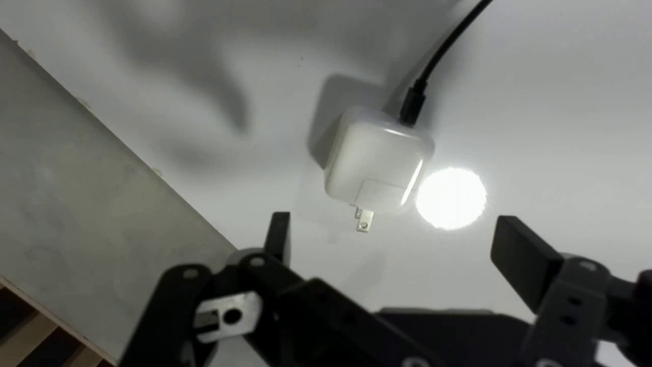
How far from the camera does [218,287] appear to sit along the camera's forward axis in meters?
0.110

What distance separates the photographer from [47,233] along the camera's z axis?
0.253 m

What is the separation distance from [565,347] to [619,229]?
19.7 cm

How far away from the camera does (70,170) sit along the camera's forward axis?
0.228 meters

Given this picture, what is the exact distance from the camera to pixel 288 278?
105 millimetres

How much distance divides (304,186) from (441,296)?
4.82 inches

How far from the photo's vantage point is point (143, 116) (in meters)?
0.204

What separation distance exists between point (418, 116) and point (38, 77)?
0.203 m

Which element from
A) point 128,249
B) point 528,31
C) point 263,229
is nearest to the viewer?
point 528,31

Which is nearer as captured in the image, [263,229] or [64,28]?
[64,28]

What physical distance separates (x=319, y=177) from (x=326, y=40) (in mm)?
75

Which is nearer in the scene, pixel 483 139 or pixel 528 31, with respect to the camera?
pixel 528 31

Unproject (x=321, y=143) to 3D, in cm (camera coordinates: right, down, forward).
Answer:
(-0.3, -2.3, 20.6)

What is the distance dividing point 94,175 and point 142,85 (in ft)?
0.237

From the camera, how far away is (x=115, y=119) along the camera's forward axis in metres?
0.206

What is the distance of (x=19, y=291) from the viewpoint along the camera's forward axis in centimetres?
27.9

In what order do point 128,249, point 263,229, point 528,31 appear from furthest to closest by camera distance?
point 128,249 > point 263,229 > point 528,31

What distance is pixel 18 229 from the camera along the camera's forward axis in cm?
25.3

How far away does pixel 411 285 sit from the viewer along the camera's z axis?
250mm

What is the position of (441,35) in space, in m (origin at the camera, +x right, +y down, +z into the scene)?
(0.055, -0.072, 0.179)

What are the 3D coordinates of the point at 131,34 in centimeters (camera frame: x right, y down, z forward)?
(-9.6, -7.4, 18.4)

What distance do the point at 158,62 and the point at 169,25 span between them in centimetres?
1.9

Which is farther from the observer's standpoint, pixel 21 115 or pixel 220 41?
pixel 21 115
